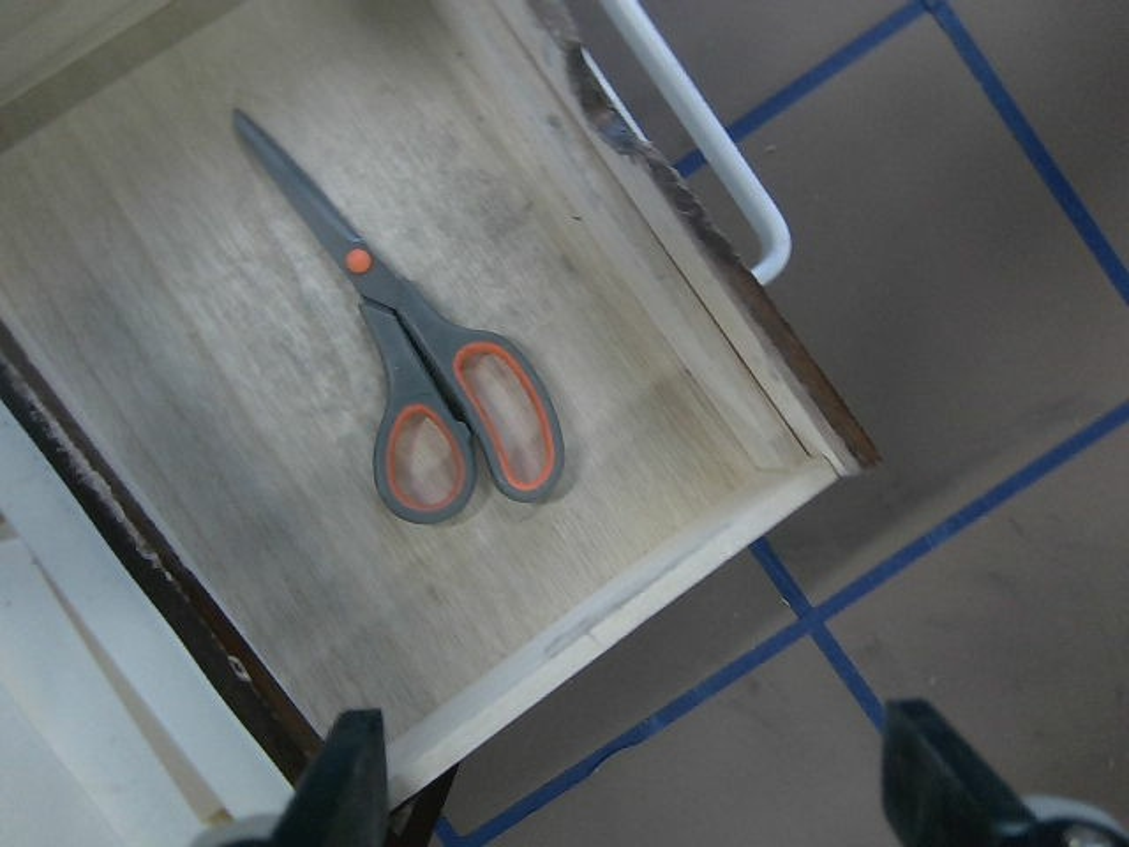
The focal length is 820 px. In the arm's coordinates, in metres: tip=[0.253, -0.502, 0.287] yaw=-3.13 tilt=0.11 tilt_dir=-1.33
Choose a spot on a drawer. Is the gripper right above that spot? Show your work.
Drawer: pixel (194, 371)
Where the gripper would land: (612, 565)
Error right in the picture ≈ -0.166 m
Error up in the picture ≈ 0.084 m
Picture right, in the arm's axes = (cos(yaw), sin(yaw)) = (cos(-3.13), sin(-3.13)) = (-1.000, -0.012)
Picture up, in the arm's axes = (-sin(yaw), cos(yaw)) = (0.012, -1.000)
Move = error right × picture right + error up × picture up = -0.166 × (-1.000, -0.012) + 0.084 × (0.012, -1.000) = (0.167, -0.082) m
Goal = tip + move = (0.253, -0.502) + (0.167, -0.082) = (0.420, -0.584) m
Distance to move = √(0.167² + (-0.082)²) = 0.186 m
Lined up (within 0.02 m)? 0.186 ≥ 0.02, so no
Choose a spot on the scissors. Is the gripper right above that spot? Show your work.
Scissors: pixel (441, 362)
Where the gripper would land: (612, 565)
Error right in the picture ≈ -0.066 m
Error up in the picture ≈ 0.085 m
Picture right, in the arm's axes = (cos(yaw), sin(yaw)) = (cos(-3.13), sin(-3.13)) = (-1.000, -0.012)
Picture up, in the arm's axes = (-sin(yaw), cos(yaw)) = (0.012, -1.000)
Move = error right × picture right + error up × picture up = -0.066 × (-1.000, -0.012) + 0.085 × (0.012, -1.000) = (0.067, -0.084) m
Goal = tip + move = (0.253, -0.502) + (0.067, -0.084) = (0.320, -0.586) m
Distance to move = √(0.067² + (-0.084)²) = 0.107 m
Lined up (within 0.02 m)? 0.107 ≥ 0.02, so no
